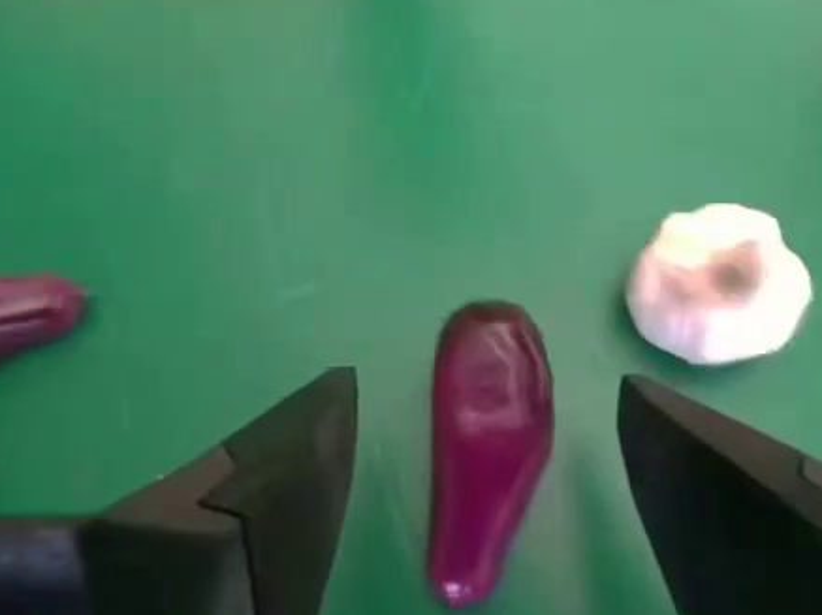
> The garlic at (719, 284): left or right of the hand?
Right.
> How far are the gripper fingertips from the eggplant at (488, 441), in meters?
Roughly 0.011 meters.
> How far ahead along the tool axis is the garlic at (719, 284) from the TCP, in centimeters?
Roughly 1.5 centimeters.
